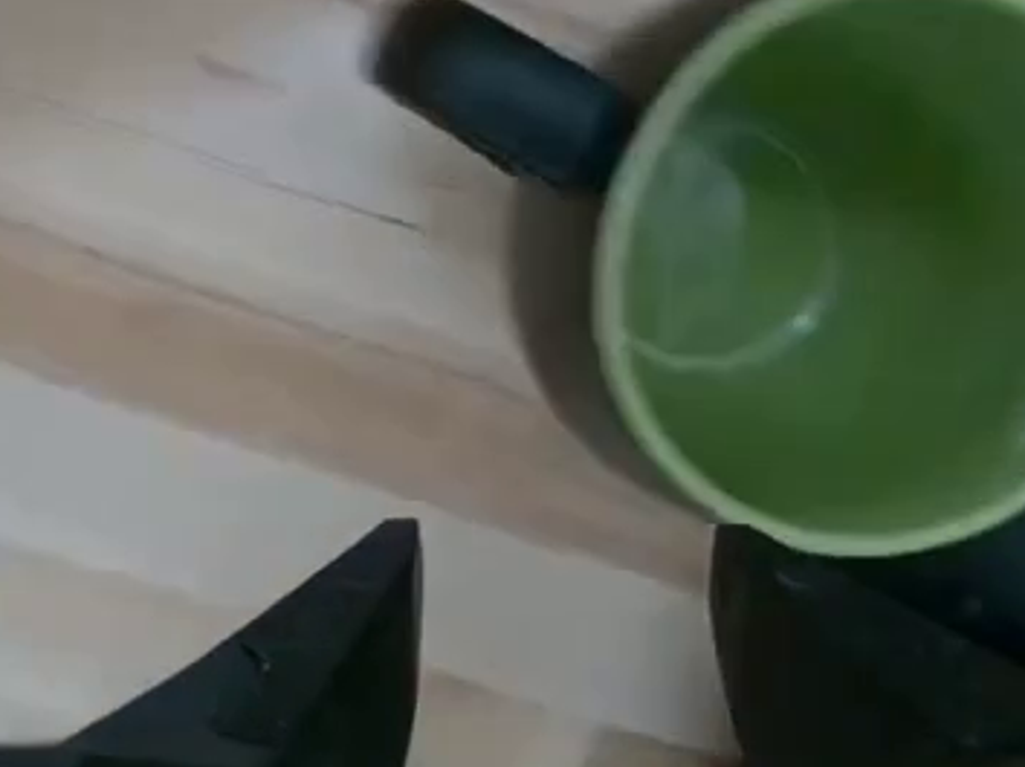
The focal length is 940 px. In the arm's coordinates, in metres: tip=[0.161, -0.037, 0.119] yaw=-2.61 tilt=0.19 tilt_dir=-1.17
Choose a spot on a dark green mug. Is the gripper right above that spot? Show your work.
Dark green mug: pixel (878, 253)
Going straight down, the gripper lands at: (515, 383)
Offset right in the image ≈ 0.091 m
Offset up in the image ≈ 0.033 m
Image right, in the arm's axes = (cos(yaw), sin(yaw)) = (cos(-2.61), sin(-2.61)) = (-0.862, -0.507)
Image up, in the arm's axes = (-sin(yaw), cos(yaw)) = (0.507, -0.862)
Move = offset right * image right + offset up * image up = 0.091 * (-0.862, -0.507) + 0.033 * (0.507, -0.862) = (-0.062, -0.075) m
Goal = tip + move = (0.161, -0.037) + (-0.062, -0.075) = (0.099, -0.112) m
Length of the move = sqrt((-0.062)^2 + (-0.075)^2) = 0.097 m
Lined up (within 0.02 m)? 0.097 >= 0.02, so no
